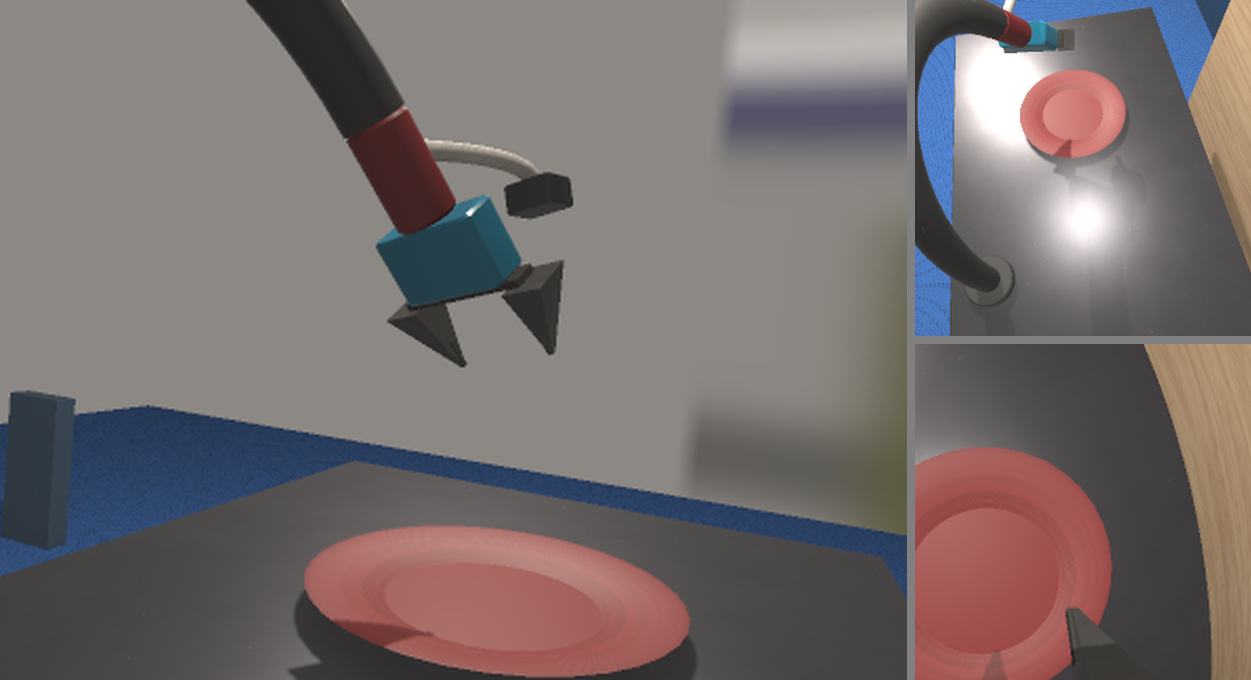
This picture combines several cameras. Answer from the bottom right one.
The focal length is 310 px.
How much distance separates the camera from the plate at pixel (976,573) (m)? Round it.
0.26m.
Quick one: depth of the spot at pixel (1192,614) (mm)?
406mm.
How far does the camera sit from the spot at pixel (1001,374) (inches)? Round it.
10in.
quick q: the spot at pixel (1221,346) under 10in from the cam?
No.
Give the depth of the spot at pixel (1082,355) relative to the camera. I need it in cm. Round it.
30cm.
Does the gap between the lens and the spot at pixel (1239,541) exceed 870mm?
No.
